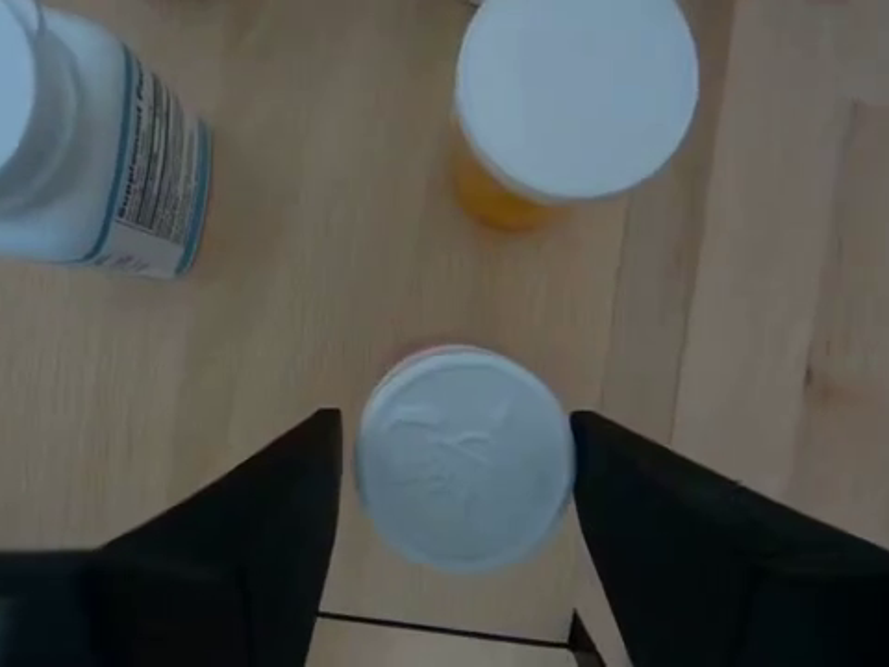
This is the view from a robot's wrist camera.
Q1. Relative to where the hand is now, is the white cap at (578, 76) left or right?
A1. I'm going with right.

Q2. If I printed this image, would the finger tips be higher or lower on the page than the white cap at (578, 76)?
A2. In the image, the finger tips appear lower than the white cap at (578, 76).

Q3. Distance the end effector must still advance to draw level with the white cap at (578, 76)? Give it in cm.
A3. The white cap at (578, 76) is 2.3 centimeters ahead.

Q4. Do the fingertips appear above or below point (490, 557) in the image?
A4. In the image, the fingertips are above point (490, 557).

